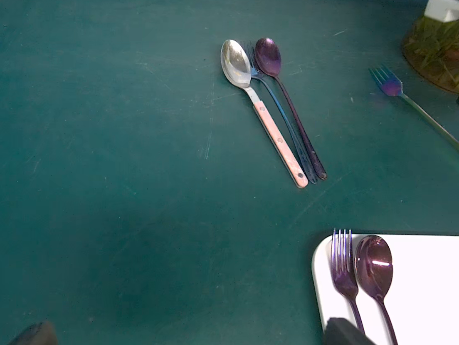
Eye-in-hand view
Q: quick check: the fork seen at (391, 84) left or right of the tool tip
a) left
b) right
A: b
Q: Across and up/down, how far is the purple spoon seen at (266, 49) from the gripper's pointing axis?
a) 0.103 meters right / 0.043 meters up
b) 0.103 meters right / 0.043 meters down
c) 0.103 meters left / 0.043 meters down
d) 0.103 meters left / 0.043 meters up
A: a
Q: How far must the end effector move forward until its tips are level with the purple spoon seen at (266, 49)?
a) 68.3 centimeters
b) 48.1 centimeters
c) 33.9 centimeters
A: c
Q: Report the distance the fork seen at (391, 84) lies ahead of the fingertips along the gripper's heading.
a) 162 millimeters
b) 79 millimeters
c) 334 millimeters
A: c
